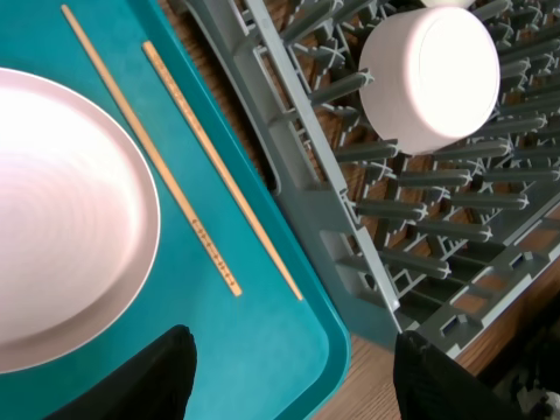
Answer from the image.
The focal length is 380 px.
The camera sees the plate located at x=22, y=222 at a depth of 0.255 m.
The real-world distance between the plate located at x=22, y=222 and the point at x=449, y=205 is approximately 0.367 m.
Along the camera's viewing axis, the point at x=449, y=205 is 0.383 m out.
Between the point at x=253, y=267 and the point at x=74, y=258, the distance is 0.132 m.
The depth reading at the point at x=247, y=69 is 0.252 m.
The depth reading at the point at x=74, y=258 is 0.267 m.
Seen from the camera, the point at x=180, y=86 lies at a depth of 0.285 m.
